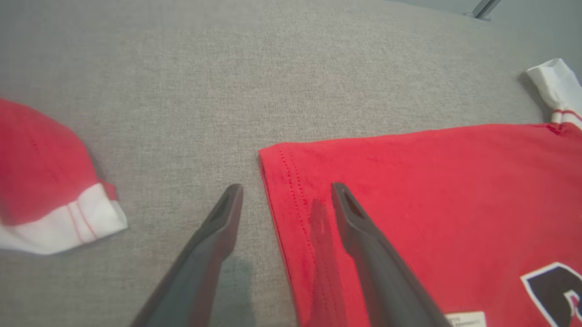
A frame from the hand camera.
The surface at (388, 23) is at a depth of 22.8 cm.
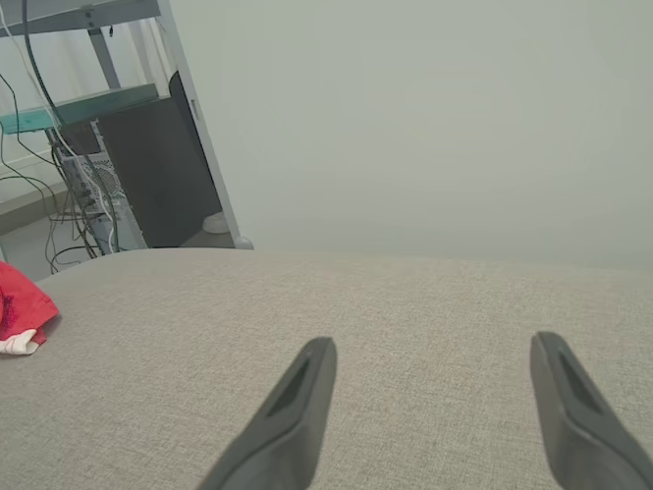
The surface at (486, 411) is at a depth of 25.1 cm.
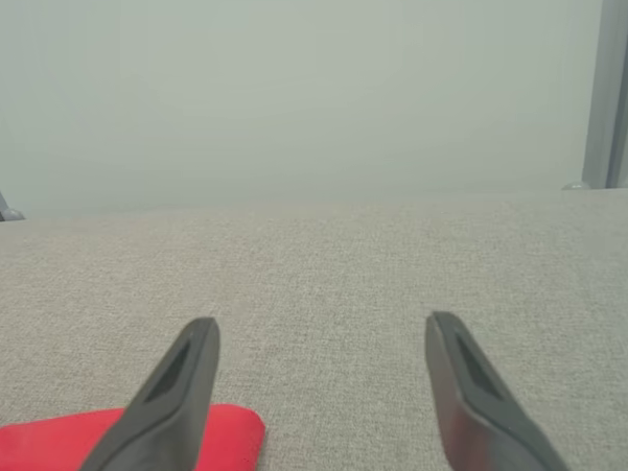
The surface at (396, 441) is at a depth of 21.2 cm.
